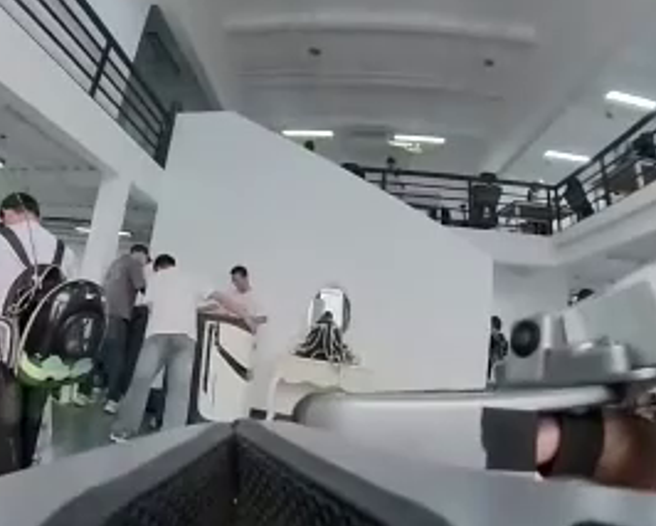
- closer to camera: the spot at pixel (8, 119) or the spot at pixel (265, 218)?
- the spot at pixel (8, 119)
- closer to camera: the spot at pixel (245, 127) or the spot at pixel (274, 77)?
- the spot at pixel (245, 127)
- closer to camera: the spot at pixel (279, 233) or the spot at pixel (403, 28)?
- the spot at pixel (279, 233)
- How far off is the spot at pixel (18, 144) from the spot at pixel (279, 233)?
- 3.05 m
